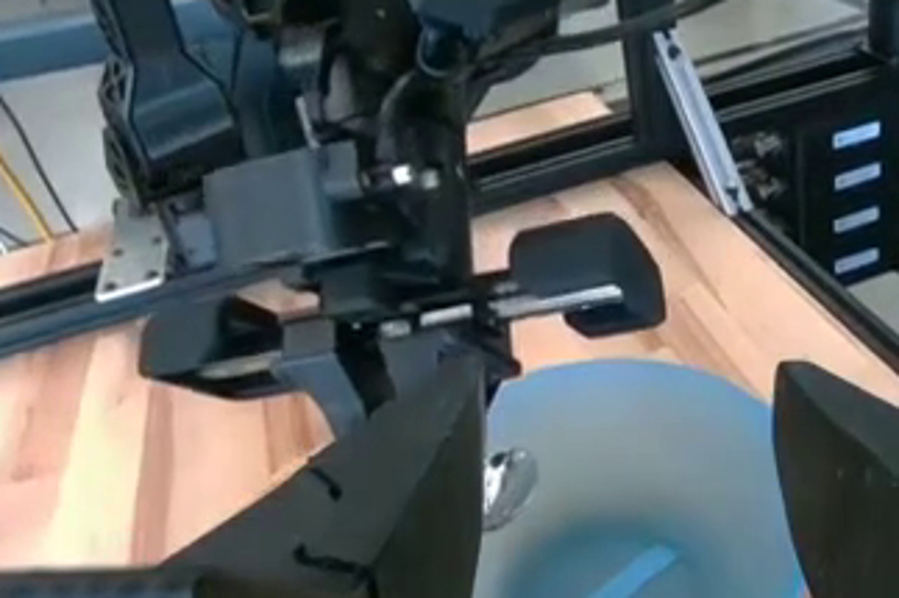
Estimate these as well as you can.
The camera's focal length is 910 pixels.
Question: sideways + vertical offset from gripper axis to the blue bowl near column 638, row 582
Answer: Right by 2.5 centimetres; down by 21.8 centimetres.

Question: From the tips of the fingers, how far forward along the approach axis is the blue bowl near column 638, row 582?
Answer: 22.0 centimetres.

